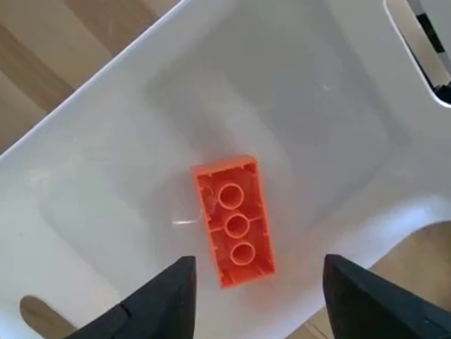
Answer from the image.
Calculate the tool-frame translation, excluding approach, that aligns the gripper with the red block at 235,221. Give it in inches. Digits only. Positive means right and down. [-0.3, 0.8]
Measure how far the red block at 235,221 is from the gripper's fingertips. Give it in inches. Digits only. 3.4
